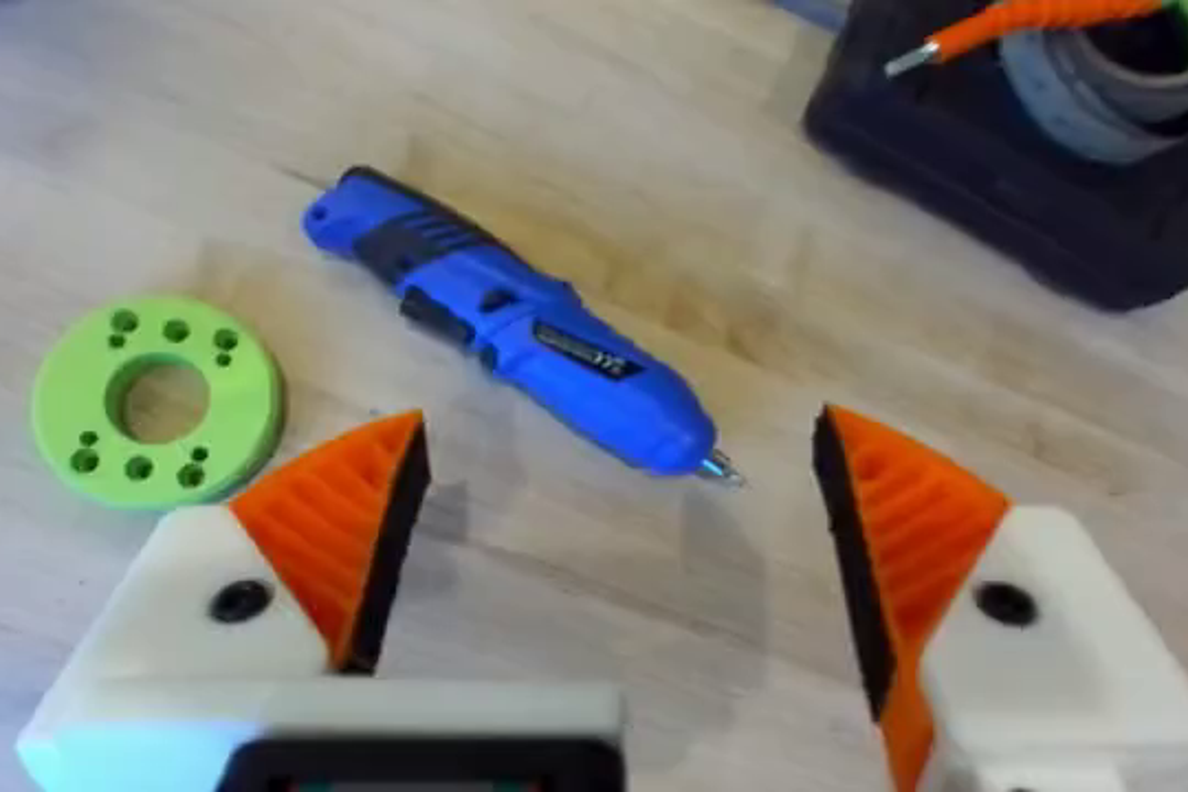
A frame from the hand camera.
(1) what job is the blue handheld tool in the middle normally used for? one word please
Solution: screwdriving
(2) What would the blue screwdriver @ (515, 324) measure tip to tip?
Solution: Approx. 220 mm
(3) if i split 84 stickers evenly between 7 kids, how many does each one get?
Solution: each kid gets 12 stickers.
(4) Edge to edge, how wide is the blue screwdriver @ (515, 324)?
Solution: Approx. 54 mm
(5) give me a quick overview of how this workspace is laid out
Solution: it's a light wooden surface with just a few items spread out and plenty of bare space between them. a pair of open gripper fingers with orange tips reaches in from the bottom, and something dark sits in the top right corner.
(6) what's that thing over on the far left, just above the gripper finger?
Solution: it's a flat, lime green ring with a big hole in the center and smaller holes around it.
